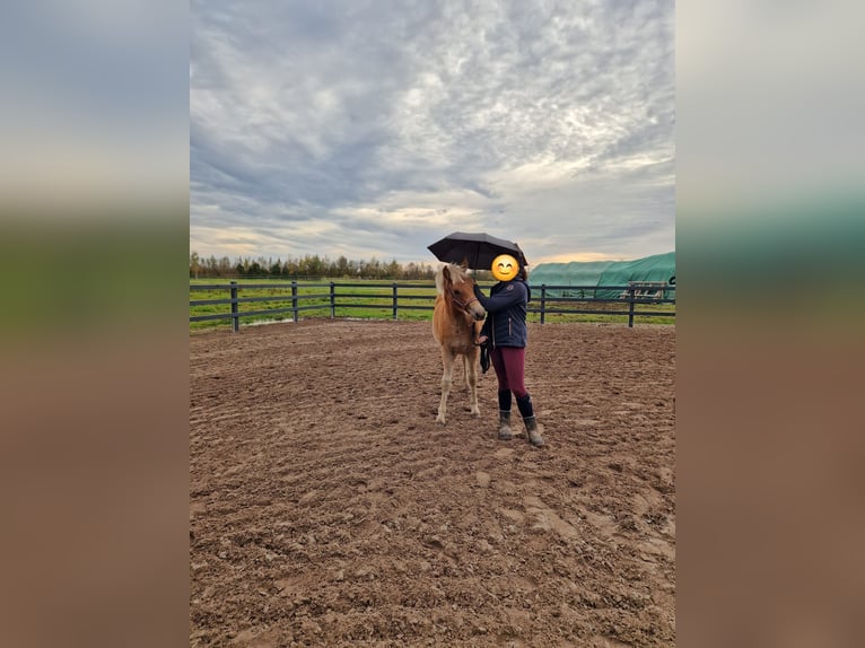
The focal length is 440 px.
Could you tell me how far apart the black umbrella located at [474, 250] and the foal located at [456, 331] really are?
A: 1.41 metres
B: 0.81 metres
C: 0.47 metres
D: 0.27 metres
B
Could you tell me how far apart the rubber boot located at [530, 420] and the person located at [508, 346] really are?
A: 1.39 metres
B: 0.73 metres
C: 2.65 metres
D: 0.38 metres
B
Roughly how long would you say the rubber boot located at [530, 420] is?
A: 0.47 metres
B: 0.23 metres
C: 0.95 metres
A
